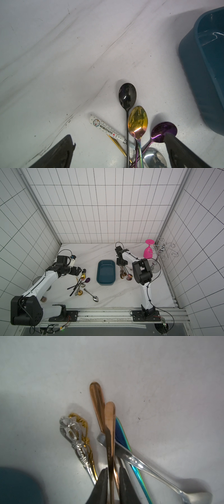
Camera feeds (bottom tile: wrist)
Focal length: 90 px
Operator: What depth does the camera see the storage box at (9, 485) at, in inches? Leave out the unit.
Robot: 4.1
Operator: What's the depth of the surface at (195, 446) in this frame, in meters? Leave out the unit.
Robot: 0.102
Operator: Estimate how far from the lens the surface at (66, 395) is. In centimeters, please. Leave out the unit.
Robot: 8.8
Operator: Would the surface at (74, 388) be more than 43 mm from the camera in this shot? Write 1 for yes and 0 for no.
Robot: 1
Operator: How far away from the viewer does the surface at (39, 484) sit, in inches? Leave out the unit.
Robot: 4.3
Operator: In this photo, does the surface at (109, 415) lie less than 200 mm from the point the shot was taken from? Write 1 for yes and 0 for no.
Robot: 1
